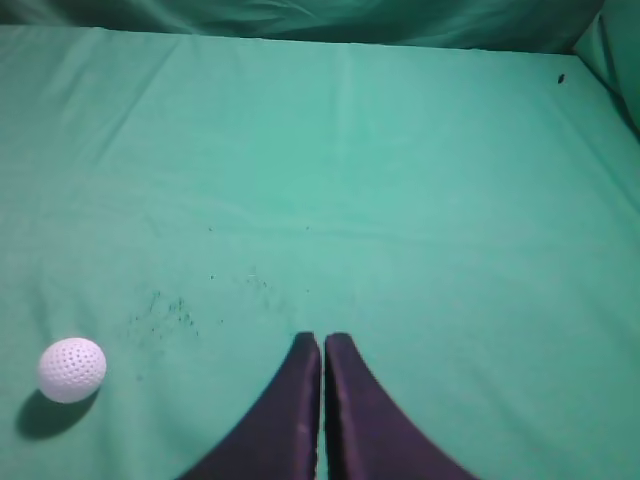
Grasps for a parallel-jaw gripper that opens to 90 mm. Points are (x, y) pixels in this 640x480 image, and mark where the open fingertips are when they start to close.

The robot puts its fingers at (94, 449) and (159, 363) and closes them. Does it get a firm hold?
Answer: No

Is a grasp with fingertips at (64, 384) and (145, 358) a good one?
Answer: No

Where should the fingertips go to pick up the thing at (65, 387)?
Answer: [[35, 415], [123, 349]]

